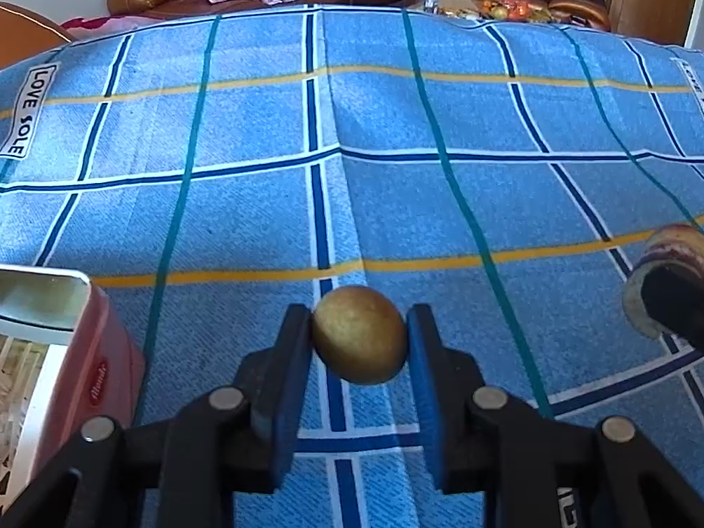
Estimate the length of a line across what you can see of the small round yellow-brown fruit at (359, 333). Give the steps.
True span ~ 2.7 cm
Edges: (359, 285), (359, 384)
Span in pixels = 384 - 285 = 99 px
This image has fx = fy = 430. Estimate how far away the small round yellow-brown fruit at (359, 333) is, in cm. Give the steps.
Depth = focal length * true span / span in pixels = 430 * 2.7 / 99 = 11.7 cm
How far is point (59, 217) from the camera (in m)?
0.21
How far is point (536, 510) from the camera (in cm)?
4.9
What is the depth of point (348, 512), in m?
0.11
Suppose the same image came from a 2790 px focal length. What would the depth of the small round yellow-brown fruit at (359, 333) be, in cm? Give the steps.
Depth = focal length * true span / span in pixels = 2790 * 2.7 / 99 = 76.1 cm
